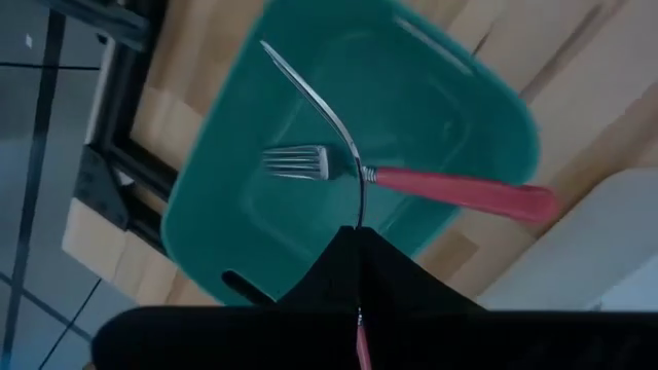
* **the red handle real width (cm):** 1.5
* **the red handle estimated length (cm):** 9.6
